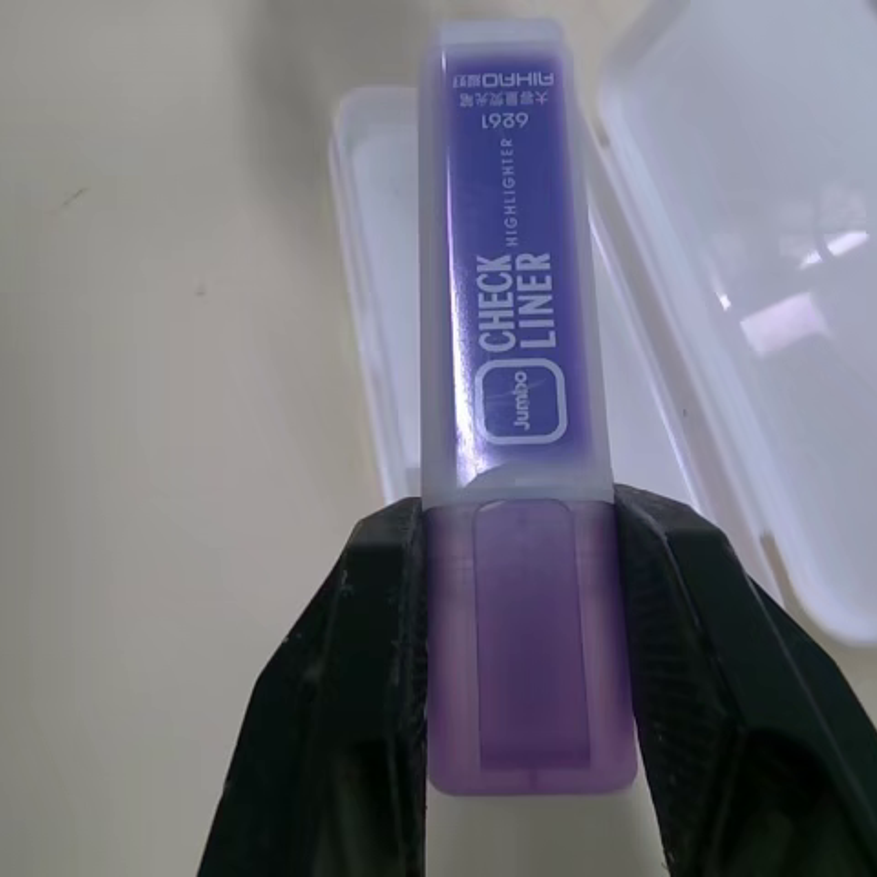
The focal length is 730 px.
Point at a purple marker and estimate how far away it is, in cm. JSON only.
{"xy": [527, 649], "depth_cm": 8.3}
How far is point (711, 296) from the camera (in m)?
0.205
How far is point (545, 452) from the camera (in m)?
0.088
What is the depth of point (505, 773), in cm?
8.2
